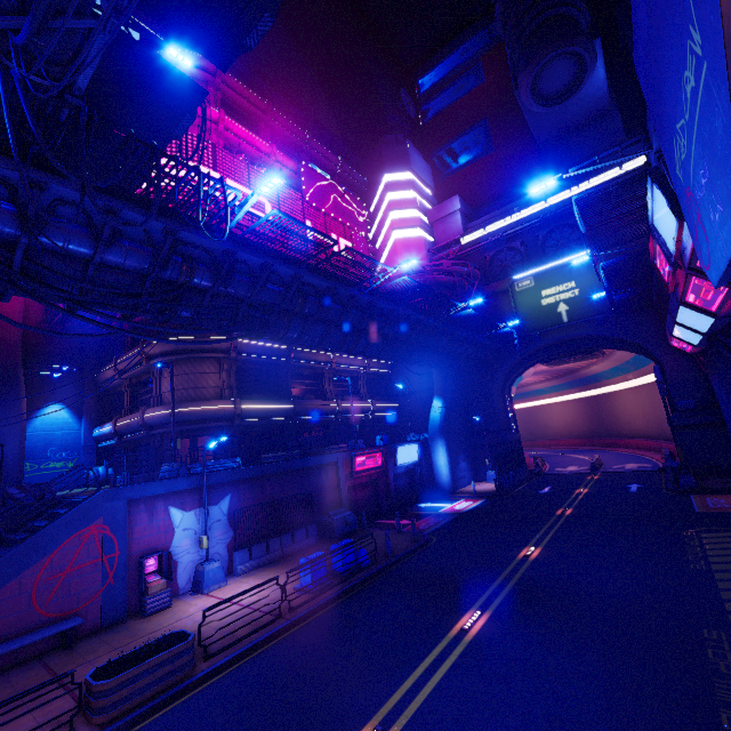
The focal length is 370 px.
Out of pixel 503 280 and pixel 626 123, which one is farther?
pixel 626 123

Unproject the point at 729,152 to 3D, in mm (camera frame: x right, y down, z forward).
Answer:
(4634, -2714, 4656)

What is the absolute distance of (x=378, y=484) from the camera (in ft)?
89.5

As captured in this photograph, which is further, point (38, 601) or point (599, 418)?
point (599, 418)

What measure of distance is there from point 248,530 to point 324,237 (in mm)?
13943

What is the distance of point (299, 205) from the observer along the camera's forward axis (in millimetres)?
33125

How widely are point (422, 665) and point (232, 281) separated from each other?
12.9 m

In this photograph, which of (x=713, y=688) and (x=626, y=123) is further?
(x=626, y=123)

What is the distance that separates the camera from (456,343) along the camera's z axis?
2852cm

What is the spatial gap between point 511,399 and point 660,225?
29.6m

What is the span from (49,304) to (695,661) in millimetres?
17459

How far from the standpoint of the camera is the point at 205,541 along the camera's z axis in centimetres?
1550

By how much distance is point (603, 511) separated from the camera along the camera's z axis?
20219mm

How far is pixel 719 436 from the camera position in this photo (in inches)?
992

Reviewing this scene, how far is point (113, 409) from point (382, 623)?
29.1m

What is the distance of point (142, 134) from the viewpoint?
50.9 ft

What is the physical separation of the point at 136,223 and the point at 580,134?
161 feet

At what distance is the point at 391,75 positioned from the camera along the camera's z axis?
57719 millimetres

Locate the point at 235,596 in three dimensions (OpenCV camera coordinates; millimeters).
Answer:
(-3827, 6827, 10789)

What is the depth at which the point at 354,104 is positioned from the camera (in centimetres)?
5525

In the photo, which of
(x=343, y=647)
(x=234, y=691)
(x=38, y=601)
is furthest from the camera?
(x=38, y=601)

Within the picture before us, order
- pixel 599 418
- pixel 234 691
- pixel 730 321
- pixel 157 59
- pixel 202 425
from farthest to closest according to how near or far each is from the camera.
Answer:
pixel 599 418, pixel 730 321, pixel 202 425, pixel 157 59, pixel 234 691

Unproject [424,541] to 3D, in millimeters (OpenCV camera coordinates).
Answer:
(2920, 8759, 18141)
